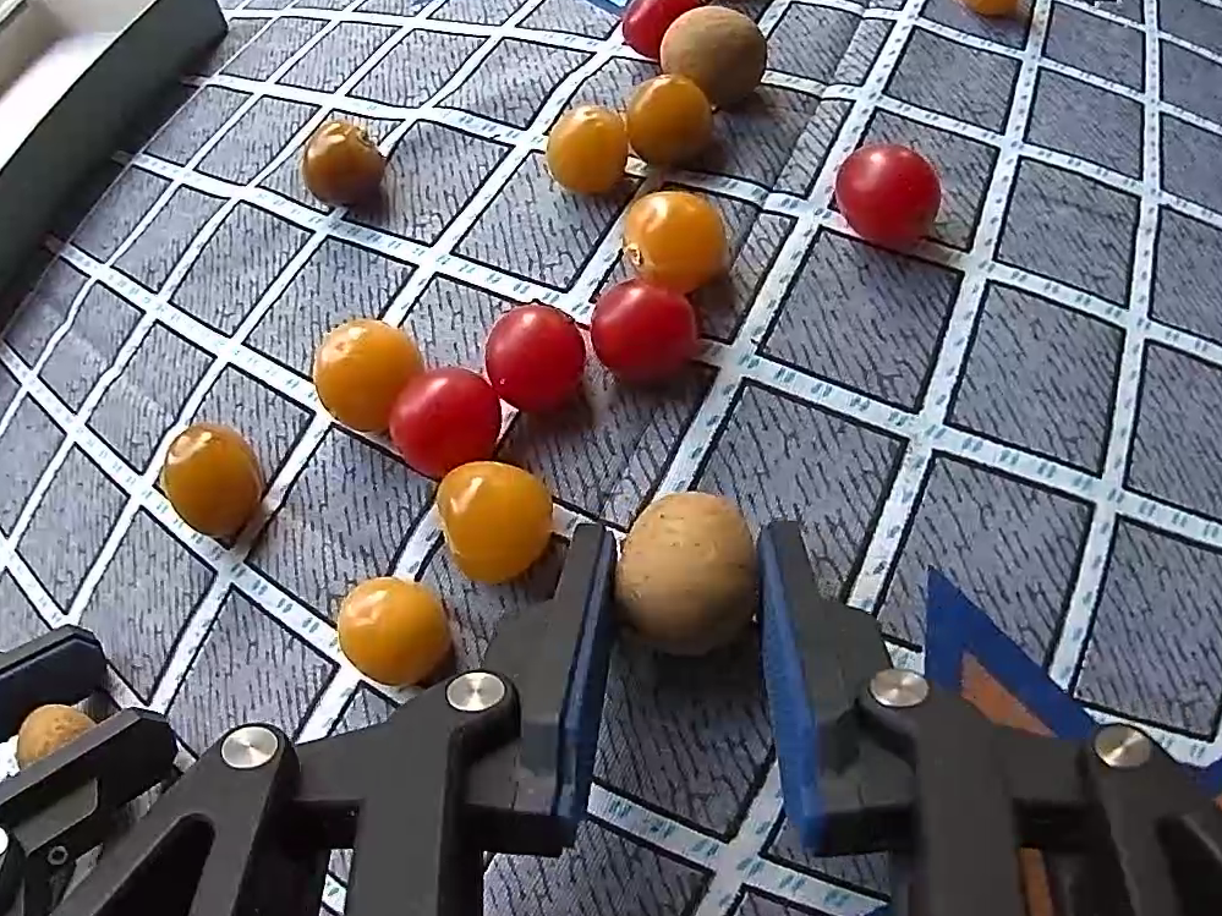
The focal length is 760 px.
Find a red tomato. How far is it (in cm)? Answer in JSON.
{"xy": [532, 355], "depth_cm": 13.8}
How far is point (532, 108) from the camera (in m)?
0.195
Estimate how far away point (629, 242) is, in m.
0.152
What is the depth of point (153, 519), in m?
0.144
